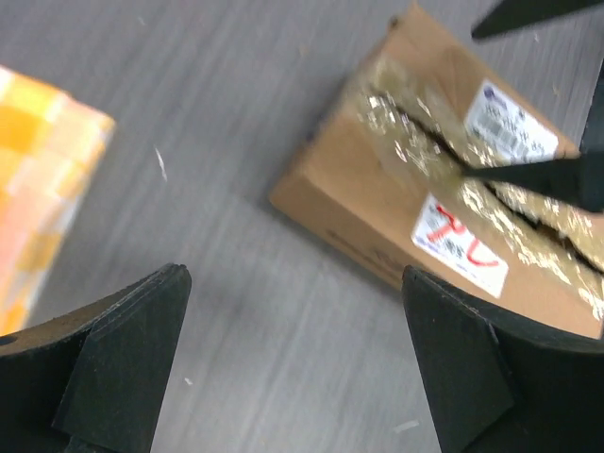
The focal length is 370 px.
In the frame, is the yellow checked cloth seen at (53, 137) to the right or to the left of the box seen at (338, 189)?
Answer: Left
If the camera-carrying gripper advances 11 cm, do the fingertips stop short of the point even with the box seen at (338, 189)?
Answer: No
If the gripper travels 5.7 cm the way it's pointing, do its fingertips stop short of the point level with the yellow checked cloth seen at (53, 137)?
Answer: Yes
